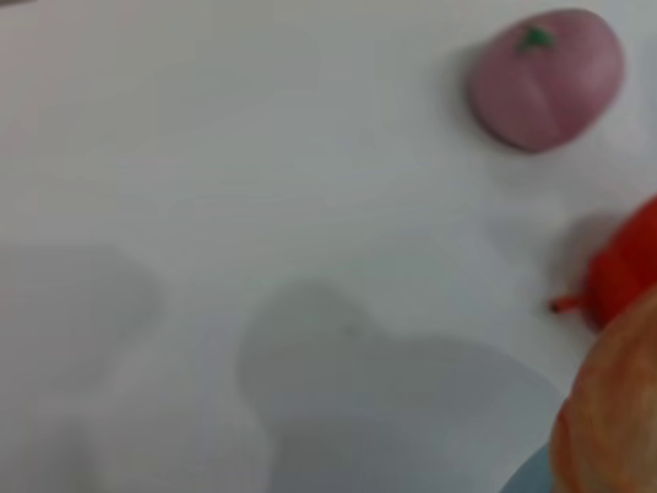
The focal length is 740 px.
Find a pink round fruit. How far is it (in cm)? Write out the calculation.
Pixel: (544, 80)
Endpoints: (507, 30), (589, 124)
Span in the image = sqrt((589 - 507)^2 + (124 - 30)^2) = 125 px
Real span: about 5.5 cm
Depth = focal length * real span / span in the image = 740 * 5.5 / 125 = 32.6 cm
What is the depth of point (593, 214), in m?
0.347
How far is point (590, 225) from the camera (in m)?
0.343
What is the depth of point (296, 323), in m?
0.275
